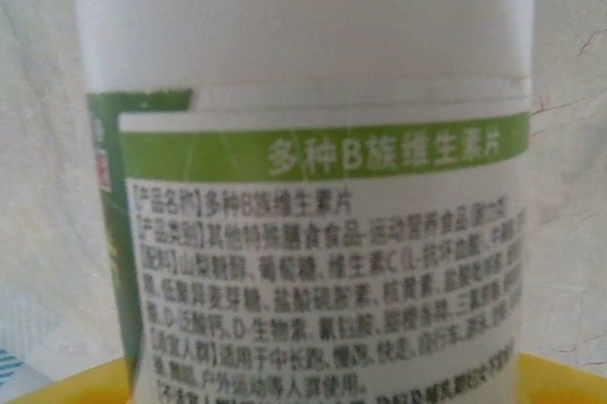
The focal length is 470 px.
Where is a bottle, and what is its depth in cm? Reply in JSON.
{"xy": [307, 64], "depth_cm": 4.3}
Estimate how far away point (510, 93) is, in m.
0.050
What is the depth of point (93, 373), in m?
0.074
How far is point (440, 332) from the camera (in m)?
0.048
